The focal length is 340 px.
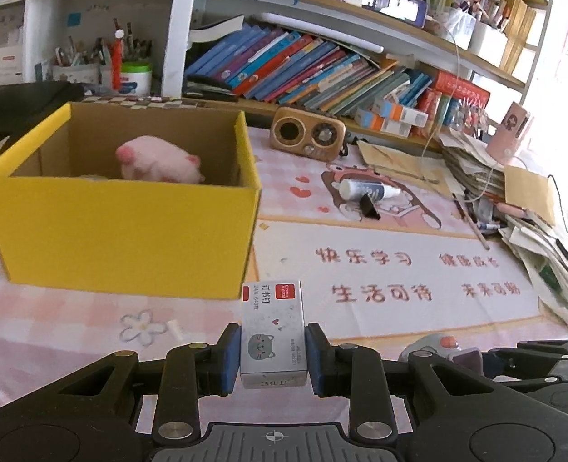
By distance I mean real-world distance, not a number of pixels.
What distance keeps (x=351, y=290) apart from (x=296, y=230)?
0.112 meters

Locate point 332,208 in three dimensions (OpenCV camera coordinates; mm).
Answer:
(71, -34, 495)

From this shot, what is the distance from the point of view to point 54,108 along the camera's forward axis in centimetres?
53.0

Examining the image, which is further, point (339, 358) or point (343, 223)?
point (343, 223)

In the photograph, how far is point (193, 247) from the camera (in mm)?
263

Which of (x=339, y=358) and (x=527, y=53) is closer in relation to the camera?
(x=339, y=358)

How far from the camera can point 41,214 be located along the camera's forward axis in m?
0.217

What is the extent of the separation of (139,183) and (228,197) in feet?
0.213

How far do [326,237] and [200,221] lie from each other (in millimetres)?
216

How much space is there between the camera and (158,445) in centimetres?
5.2

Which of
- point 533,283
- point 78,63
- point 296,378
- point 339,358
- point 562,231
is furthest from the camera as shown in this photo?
point 78,63

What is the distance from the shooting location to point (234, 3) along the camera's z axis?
2.529 ft

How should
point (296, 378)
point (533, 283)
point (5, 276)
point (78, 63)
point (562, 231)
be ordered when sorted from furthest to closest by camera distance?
point (78, 63)
point (562, 231)
point (533, 283)
point (5, 276)
point (296, 378)

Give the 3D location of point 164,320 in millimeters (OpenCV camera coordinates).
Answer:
(-102, 76, 270)

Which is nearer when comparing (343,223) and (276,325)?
(276,325)

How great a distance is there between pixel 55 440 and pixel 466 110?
1013 mm

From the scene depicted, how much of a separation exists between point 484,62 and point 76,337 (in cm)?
98.6

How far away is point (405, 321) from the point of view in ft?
1.096

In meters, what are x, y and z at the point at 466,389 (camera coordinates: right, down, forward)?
(0.048, 0.040, 0.072)

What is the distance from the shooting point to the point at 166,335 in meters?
0.259

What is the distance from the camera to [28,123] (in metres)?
0.482

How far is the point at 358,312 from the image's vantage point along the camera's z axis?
0.331 metres

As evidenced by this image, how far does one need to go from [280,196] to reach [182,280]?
0.244 meters
